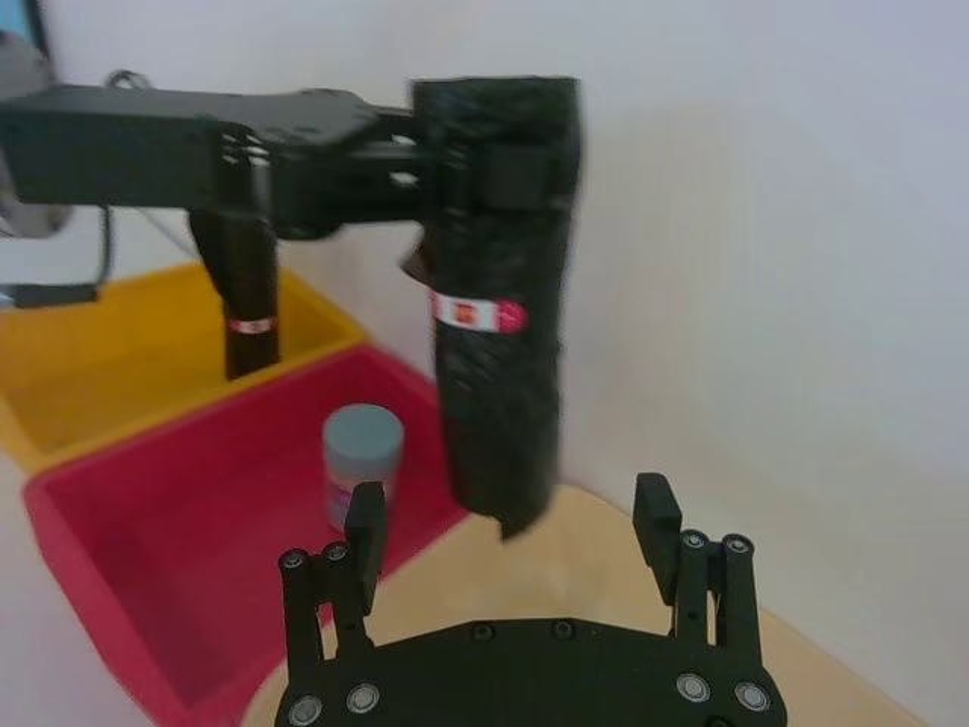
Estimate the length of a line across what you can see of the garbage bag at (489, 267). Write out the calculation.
Real span ≈ 15.1 cm
Edge pixels: (479, 513), (497, 78)
Span in pixels = √((497 - 479)² + (513 - 78)²) = 435 px
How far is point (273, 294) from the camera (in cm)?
44.3
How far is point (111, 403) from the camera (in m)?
0.457
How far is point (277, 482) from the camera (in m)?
0.423
